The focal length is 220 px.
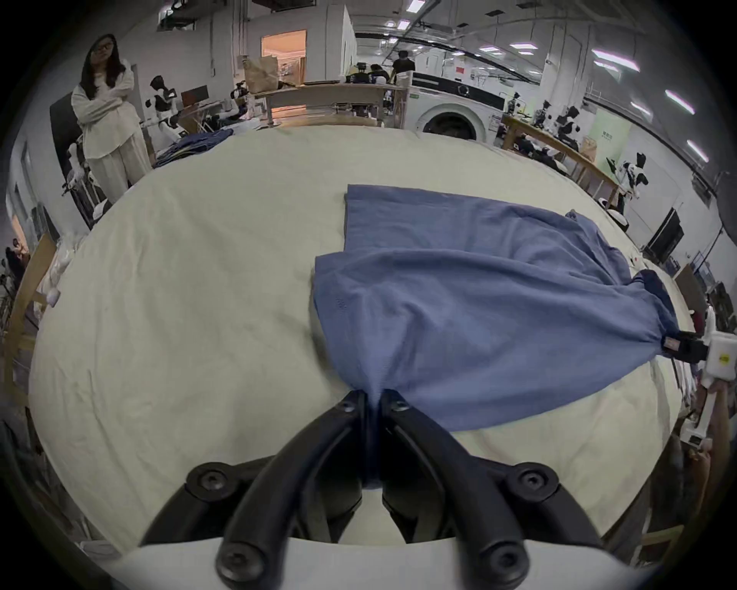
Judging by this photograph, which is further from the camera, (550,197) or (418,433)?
(550,197)

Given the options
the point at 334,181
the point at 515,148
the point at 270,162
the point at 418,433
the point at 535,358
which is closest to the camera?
the point at 418,433

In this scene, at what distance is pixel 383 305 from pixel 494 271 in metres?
0.13

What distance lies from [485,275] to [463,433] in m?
0.15

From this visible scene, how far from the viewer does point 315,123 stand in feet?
4.04

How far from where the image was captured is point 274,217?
0.25 m

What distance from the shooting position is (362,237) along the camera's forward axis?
9.04 inches

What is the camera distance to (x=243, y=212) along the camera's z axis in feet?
0.83

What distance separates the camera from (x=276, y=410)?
13.0 centimetres

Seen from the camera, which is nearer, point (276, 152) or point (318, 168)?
point (318, 168)

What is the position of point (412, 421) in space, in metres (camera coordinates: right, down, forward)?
(0.019, 0.056, 0.085)

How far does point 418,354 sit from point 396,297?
50 mm

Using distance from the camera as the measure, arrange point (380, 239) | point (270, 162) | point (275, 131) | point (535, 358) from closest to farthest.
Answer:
point (535, 358) < point (380, 239) < point (270, 162) < point (275, 131)

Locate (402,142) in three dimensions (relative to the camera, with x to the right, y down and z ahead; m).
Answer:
(0.096, -0.432, 0.517)

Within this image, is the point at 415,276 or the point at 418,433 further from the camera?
the point at 415,276

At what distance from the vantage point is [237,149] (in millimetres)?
448

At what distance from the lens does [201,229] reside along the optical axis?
0.23m

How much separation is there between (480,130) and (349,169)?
1.20 m

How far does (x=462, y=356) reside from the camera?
158 mm

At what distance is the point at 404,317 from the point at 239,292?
0.15 meters

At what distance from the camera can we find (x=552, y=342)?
0.552 ft

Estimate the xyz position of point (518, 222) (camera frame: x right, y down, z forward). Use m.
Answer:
(0.230, -0.112, 0.275)

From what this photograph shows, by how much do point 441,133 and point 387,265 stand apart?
1.31m
